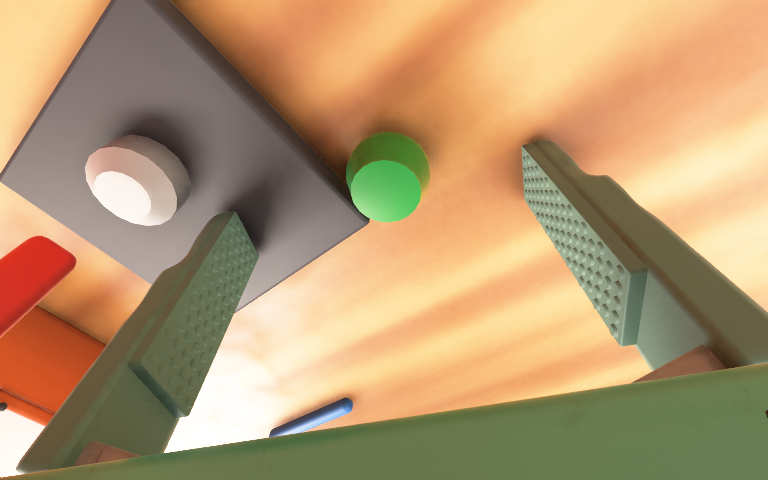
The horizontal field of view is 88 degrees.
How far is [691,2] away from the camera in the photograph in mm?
107

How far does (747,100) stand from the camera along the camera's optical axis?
12.1 centimetres

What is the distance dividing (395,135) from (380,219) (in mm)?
27

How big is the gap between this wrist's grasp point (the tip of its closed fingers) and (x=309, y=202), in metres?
0.03

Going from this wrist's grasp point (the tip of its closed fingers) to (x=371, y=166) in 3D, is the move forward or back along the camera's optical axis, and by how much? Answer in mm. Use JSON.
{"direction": "back", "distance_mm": 28}

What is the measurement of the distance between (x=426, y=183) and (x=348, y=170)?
0.03 m

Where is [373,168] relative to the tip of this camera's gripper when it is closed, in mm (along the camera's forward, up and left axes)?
(-28, 9, 1)

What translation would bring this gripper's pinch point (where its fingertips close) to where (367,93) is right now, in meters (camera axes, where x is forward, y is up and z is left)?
(-0.018, 0.035, 0.004)

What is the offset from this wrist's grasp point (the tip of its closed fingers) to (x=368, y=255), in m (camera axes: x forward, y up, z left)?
(0.022, -0.019, 0.005)

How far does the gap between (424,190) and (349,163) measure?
0.03 meters

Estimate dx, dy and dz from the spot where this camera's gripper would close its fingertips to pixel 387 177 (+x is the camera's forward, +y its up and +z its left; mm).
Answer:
(-26, 6, -3)

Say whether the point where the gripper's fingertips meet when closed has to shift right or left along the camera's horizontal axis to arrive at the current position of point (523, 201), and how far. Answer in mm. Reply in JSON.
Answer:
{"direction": "right", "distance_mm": 54}

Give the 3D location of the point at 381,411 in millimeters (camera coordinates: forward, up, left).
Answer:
(238, -103, 2)

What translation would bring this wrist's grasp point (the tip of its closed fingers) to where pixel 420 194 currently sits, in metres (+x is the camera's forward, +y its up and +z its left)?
(-0.023, 0.001, -0.013)

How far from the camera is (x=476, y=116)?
0.426 ft

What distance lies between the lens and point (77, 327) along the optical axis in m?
0.21

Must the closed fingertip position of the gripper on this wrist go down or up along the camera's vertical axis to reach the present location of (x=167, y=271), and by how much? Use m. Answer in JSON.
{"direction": "down", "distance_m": 0.022}

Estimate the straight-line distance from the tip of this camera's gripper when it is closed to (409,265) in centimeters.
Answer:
3.6

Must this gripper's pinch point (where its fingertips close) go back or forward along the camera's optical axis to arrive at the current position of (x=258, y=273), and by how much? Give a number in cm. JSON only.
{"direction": "forward", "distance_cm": 1.9}

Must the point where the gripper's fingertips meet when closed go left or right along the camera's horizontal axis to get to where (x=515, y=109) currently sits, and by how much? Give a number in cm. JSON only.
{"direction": "right", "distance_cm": 4.4}
